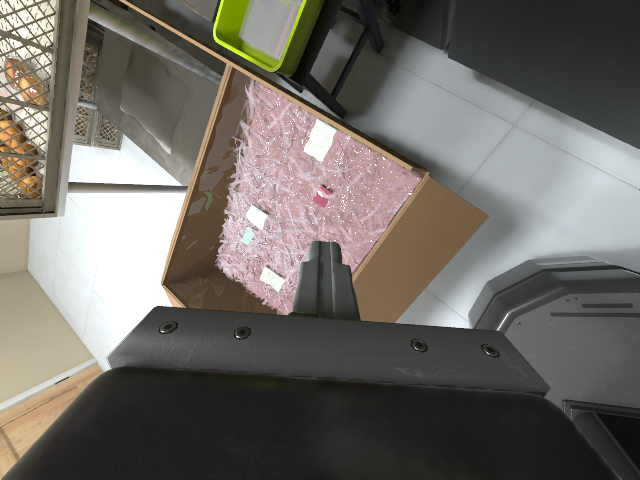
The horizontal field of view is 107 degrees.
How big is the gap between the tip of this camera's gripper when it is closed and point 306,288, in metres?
0.056

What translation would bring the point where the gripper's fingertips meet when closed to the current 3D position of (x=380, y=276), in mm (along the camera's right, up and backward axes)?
(128, -69, -352)

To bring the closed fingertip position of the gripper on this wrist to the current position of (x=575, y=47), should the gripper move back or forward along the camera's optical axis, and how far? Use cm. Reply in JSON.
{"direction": "forward", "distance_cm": 24.7}

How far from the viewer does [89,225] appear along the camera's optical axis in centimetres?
191.9

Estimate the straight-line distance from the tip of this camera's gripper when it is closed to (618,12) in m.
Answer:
0.540

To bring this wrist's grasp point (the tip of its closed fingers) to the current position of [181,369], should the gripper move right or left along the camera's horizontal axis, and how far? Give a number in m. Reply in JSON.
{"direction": "left", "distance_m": 0.037}

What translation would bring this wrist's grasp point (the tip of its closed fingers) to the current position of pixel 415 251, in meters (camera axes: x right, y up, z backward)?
(0.200, -0.015, -0.344)

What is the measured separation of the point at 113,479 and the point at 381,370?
53 millimetres

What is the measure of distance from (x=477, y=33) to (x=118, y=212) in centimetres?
217.0

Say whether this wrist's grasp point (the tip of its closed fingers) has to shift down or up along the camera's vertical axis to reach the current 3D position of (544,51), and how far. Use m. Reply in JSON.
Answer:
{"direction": "up", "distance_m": 0.369}

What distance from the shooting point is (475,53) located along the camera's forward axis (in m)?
0.580

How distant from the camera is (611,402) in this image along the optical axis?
1.852ft

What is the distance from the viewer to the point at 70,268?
2190 millimetres

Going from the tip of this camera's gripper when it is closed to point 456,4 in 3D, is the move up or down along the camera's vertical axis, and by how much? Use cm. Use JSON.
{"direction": "up", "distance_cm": 47.9}

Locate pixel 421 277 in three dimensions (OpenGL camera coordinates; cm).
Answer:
(24.3, -9.0, -57.3)

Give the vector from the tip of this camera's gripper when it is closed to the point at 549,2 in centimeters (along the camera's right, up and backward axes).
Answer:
(35.0, 37.5, -20.4)

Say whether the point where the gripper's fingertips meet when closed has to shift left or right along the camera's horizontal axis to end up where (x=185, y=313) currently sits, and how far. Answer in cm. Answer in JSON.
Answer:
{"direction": "left", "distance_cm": 4.4}

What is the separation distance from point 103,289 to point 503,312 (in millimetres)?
2684

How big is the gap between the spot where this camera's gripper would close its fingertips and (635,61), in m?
0.605

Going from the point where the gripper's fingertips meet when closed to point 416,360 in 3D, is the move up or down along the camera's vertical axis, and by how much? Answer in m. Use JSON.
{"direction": "down", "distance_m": 0.022}
